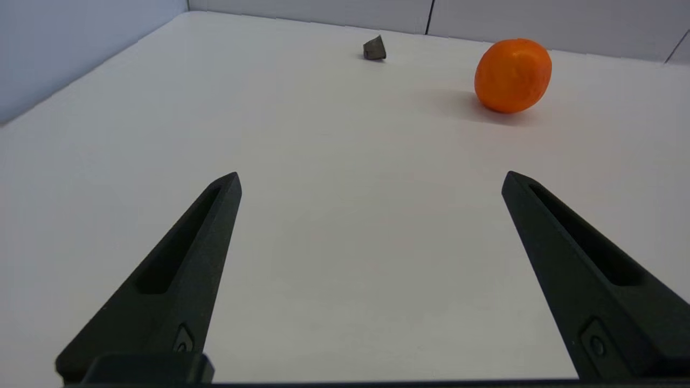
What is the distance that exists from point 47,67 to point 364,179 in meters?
0.346

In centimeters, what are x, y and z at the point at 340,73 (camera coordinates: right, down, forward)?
(-1.3, -16.1, 44.4)

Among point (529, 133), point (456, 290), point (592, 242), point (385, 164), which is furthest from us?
point (529, 133)

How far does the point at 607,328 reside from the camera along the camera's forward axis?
0.072 meters

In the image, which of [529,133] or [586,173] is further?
[529,133]

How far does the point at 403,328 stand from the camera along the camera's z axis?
0.625 ft

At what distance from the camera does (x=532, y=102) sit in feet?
1.195

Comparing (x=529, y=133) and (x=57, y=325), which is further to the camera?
(x=529, y=133)

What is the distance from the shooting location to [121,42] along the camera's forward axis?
447 millimetres

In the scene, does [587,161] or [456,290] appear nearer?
[456,290]

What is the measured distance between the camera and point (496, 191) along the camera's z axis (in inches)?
11.27

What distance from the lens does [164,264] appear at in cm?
8.1

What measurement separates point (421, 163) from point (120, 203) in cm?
23.8

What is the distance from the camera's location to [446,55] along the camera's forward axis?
520mm

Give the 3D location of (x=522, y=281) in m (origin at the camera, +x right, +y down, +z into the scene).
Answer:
(0.109, 0.053, 0.220)

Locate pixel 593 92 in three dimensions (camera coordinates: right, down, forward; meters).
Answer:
(0.324, -0.142, 0.459)

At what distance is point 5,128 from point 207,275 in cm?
35.0

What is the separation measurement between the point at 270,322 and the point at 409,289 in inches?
3.27

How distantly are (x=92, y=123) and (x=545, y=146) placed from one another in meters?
0.434

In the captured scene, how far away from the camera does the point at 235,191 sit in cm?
11.5

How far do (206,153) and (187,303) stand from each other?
244 millimetres

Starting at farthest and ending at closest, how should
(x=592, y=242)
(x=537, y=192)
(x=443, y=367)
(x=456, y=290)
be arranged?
1. (x=456, y=290)
2. (x=443, y=367)
3. (x=537, y=192)
4. (x=592, y=242)

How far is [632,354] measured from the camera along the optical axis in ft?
0.214
